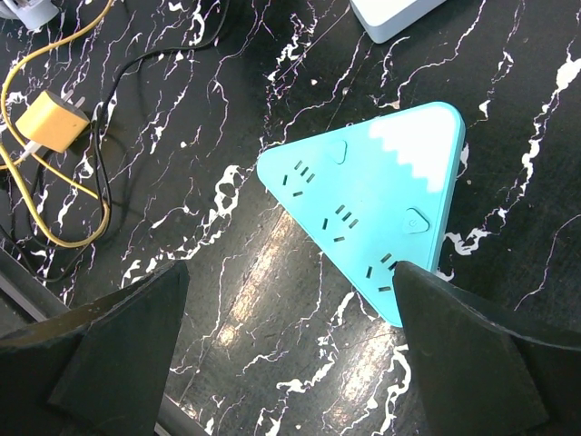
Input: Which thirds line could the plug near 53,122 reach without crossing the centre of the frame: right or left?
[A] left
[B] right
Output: [A]
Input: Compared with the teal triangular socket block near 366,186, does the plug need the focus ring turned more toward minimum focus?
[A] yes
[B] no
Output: [B]
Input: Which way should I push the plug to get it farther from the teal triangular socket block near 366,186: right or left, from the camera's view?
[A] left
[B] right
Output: [A]
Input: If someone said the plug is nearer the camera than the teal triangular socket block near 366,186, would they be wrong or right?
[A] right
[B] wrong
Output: [B]
